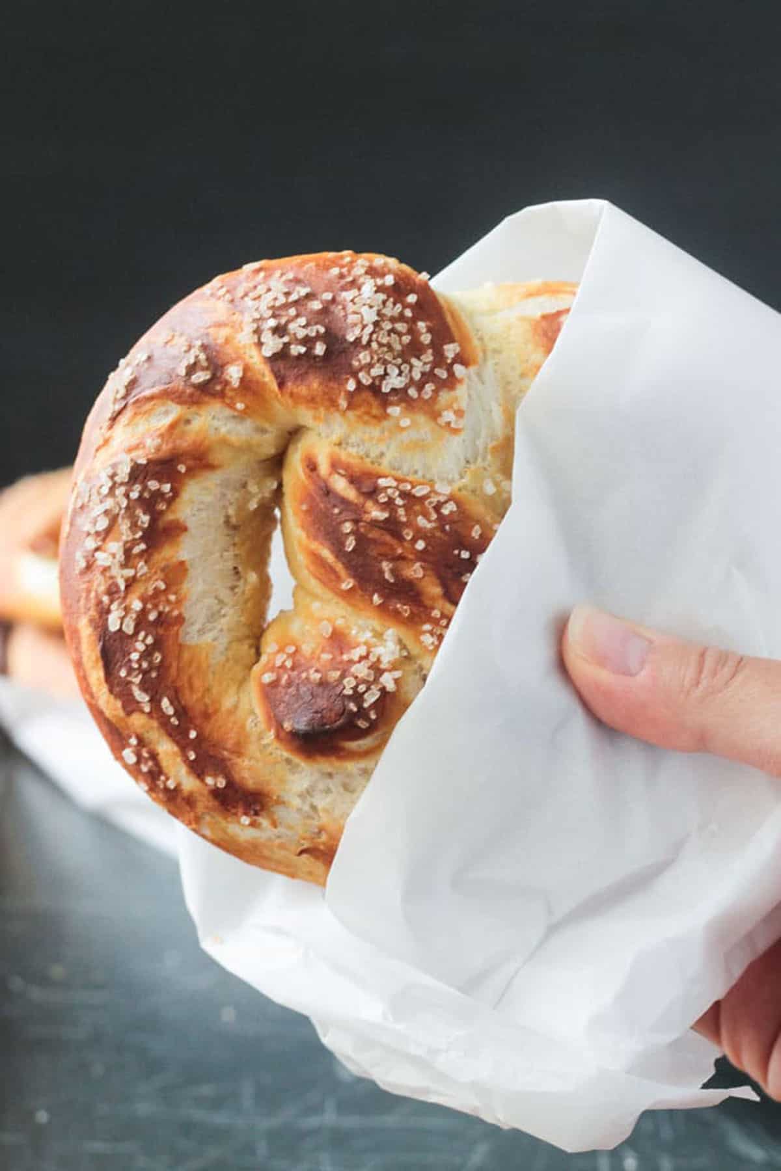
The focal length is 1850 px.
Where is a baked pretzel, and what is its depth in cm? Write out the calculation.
Position in the image: (351, 514)
Edges: (174, 814), (394, 261)
Apparent size = √((394 - 174)² + (814 - 261)²) = 595 px
Real size ≈ 9.8 cm
Depth = focal length × real size / apparent size = 1850 × 9.8 / 595 = 30.5 cm
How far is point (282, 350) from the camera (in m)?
0.300
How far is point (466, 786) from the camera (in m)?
0.290
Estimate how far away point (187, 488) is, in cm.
30.7
